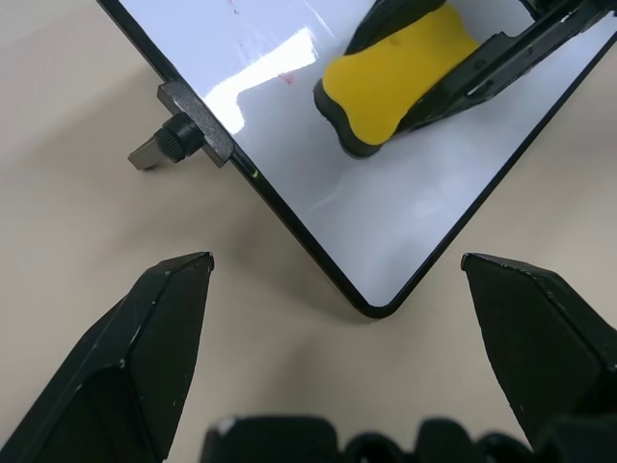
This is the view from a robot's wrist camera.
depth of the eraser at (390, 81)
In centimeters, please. about 13.3 cm
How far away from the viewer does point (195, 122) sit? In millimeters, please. about 108 mm
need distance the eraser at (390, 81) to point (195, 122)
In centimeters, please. about 7.0 cm
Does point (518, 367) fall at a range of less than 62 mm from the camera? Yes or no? no
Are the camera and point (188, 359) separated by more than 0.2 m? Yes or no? no
